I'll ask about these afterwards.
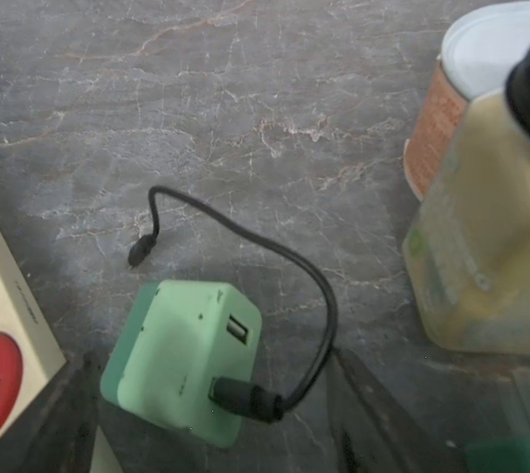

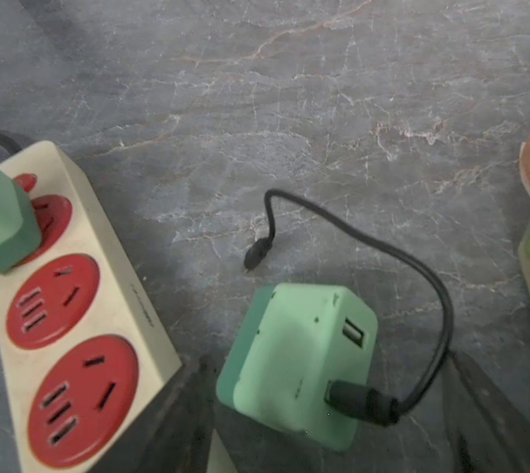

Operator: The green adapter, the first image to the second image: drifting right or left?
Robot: right
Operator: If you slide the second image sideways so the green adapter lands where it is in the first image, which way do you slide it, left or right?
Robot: left
